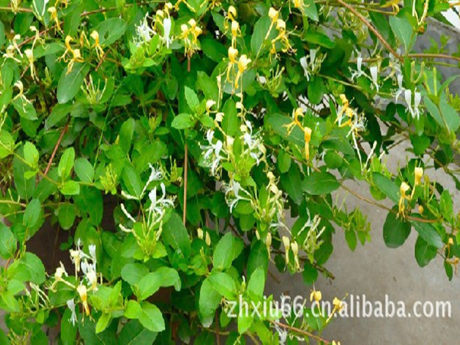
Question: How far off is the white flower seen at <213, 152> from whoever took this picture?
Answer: 1184 millimeters

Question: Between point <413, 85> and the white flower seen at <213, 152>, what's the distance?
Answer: 227 millimeters

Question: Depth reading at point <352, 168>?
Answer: 1177 millimeters

